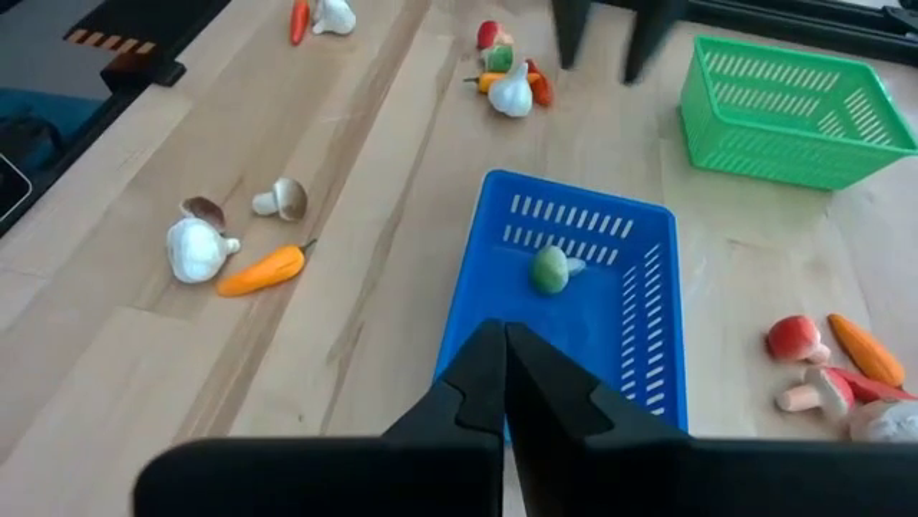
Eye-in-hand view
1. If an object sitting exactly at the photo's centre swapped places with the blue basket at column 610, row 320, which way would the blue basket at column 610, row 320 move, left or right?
left
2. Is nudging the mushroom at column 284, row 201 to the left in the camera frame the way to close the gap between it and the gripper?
no
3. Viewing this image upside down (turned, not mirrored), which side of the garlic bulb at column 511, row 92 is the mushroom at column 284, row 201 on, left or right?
right
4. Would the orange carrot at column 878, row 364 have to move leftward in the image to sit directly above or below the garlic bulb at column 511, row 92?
yes
